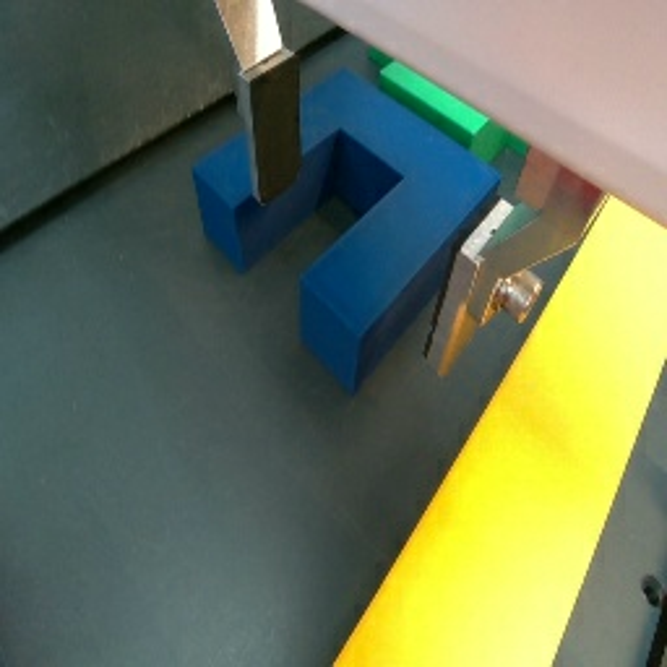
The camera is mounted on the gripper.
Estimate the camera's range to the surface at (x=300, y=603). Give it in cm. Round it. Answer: 13 cm
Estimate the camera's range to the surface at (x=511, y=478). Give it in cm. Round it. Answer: 11 cm
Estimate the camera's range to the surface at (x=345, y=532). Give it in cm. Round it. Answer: 14 cm
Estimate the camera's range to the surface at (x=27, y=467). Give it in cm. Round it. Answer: 15 cm
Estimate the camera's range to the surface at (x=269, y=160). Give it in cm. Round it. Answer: 16 cm
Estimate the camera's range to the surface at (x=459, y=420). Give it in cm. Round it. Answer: 16 cm
